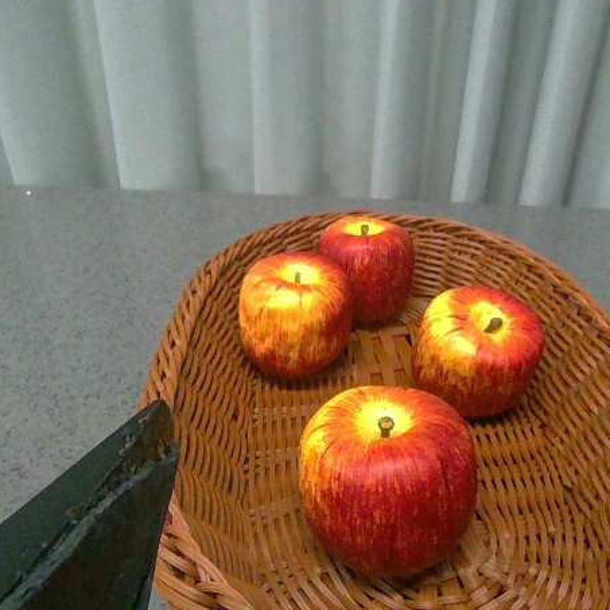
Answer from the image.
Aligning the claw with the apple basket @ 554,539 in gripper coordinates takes 86 millimeters right and 142 millimeters down.
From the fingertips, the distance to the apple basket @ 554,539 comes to 181 millimeters.
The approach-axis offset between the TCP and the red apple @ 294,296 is 177 millimeters.
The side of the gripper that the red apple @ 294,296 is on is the left.
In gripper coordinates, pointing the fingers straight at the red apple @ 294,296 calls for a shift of 34 millimeters left and 79 millimeters down.
